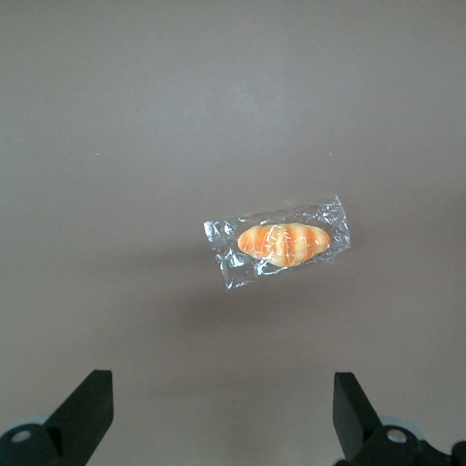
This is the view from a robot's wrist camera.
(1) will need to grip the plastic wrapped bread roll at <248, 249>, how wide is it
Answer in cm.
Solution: 8.8
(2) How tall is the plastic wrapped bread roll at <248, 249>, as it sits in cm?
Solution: 3.0
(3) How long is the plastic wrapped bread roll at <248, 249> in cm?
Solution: 20.3
